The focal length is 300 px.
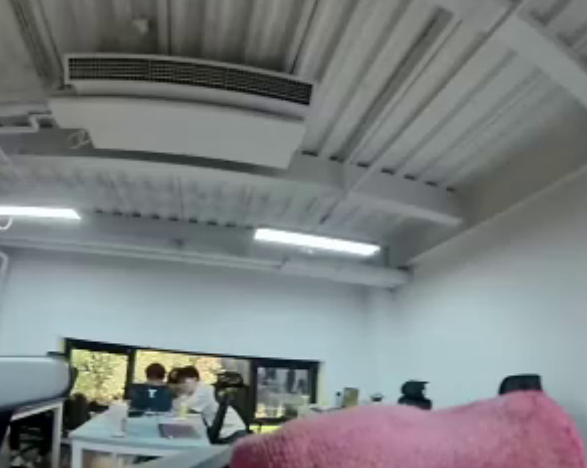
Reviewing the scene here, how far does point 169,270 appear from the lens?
386.7 cm

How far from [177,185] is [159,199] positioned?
391mm

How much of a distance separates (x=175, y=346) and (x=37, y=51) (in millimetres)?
3368

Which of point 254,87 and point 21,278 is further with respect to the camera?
point 21,278

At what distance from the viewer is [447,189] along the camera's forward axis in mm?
3018

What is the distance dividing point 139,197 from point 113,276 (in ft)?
4.336

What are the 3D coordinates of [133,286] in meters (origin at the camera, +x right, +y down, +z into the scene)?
(-2.127, 0.639, 3.641)

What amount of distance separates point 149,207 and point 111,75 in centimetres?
196.9

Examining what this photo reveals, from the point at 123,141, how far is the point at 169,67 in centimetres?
61.4

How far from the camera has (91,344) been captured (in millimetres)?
3139

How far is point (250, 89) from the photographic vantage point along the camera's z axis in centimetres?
166.5

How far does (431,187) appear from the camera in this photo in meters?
2.930

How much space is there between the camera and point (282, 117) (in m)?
1.831

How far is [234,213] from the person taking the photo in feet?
11.255

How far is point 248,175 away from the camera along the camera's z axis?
2406mm

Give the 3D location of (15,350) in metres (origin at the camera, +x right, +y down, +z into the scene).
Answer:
(-3.562, 1.333, 2.714)

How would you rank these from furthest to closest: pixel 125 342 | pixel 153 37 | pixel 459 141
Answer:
pixel 125 342 → pixel 459 141 → pixel 153 37

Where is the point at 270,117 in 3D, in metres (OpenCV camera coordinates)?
(-0.127, -0.700, 1.808)

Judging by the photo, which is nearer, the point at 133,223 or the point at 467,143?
the point at 467,143

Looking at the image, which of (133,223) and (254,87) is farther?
(133,223)

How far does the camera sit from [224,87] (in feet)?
5.379

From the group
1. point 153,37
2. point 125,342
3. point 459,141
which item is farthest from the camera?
point 125,342

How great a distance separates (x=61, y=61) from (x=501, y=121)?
3.083 meters
